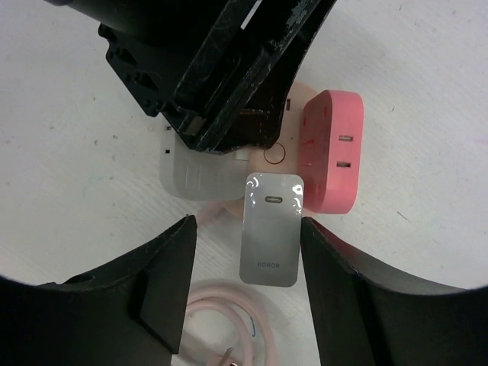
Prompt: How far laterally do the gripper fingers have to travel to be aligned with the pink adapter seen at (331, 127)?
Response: Right 42 millimetres

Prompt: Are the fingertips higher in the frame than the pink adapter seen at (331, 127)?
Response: No

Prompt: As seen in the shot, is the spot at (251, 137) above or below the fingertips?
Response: Above

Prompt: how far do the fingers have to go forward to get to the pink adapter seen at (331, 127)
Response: Approximately 37 millimetres

